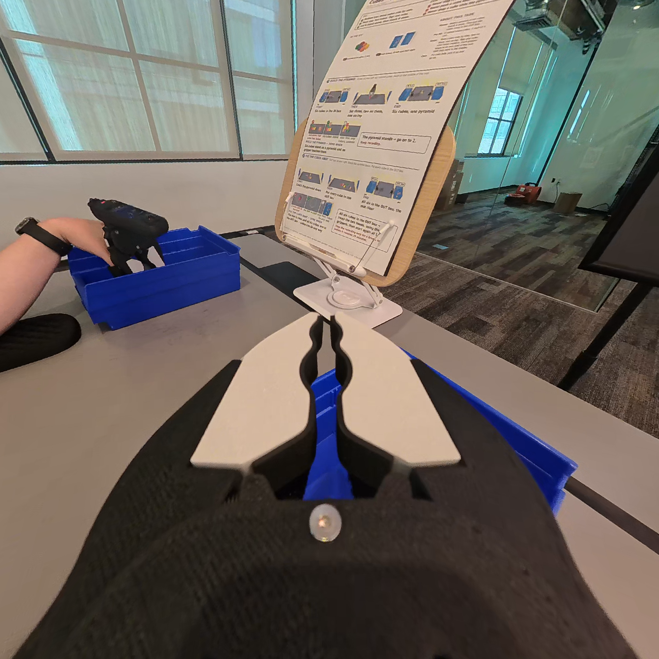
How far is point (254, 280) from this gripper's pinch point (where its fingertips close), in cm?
60.5

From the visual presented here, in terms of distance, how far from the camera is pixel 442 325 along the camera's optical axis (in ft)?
6.169

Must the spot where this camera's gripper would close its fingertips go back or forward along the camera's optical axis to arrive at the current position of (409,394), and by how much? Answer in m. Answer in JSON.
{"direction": "back", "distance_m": 0.063}

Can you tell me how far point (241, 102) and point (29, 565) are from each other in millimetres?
3531

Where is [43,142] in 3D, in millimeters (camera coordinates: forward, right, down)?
(2024, -2096, -1368)

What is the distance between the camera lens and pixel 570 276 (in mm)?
2697

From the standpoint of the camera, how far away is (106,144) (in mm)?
2243

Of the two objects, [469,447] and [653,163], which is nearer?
[469,447]

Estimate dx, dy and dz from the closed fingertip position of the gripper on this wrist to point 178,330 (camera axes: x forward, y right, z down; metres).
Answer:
(0.381, -0.286, 0.008)

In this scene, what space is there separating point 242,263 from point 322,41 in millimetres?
3320

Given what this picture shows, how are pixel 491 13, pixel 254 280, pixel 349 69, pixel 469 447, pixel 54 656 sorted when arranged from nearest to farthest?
pixel 54 656 < pixel 469 447 < pixel 491 13 < pixel 349 69 < pixel 254 280

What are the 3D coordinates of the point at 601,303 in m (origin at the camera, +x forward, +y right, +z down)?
(2.224, 2.185, -0.206)

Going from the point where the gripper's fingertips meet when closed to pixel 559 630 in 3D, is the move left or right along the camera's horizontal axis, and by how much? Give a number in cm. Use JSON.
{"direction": "right", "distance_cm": 3.3}

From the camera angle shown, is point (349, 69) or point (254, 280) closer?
point (349, 69)

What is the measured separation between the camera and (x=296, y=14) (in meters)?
2.647

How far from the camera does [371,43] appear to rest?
45.8 cm

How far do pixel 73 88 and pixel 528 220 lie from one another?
5770mm

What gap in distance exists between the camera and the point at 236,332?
52.9 cm

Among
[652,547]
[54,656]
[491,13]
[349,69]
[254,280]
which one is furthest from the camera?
[254,280]

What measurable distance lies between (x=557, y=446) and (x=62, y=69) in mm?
3335

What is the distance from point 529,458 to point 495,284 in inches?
103.42

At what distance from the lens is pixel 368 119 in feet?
1.435

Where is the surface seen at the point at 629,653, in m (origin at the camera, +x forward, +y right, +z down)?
(0.040, 0.043, 0.047)

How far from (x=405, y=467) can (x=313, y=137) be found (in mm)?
598

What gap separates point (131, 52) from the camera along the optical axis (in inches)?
83.14

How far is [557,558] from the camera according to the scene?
0.160ft

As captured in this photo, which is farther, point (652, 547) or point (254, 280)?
point (254, 280)
